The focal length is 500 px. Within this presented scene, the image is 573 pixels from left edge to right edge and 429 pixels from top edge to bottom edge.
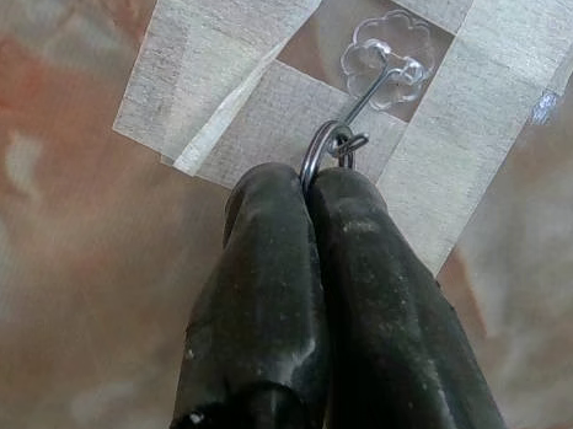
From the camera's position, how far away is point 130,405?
151 millimetres

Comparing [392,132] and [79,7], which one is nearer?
[79,7]

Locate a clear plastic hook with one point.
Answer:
[385, 75]

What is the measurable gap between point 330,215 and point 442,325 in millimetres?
28

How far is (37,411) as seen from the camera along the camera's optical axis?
0.470 ft

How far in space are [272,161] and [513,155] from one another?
70mm

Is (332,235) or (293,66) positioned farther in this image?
(293,66)

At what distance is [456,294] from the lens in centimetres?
16.1

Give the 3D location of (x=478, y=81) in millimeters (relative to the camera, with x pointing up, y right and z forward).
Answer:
(35, 49, 130)

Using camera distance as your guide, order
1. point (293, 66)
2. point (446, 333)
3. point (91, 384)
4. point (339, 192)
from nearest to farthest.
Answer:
point (446, 333)
point (339, 192)
point (293, 66)
point (91, 384)

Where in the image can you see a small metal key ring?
(331,146)

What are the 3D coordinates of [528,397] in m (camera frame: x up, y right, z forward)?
(-0.067, 0.089, 0.196)

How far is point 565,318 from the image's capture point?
181mm

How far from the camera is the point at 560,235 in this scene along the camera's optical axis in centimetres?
16.2

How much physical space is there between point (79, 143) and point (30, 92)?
1.5 cm

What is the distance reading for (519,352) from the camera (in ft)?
0.601

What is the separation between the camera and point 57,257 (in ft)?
0.405

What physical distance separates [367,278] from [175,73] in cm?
7.0

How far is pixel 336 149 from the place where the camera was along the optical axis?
126mm
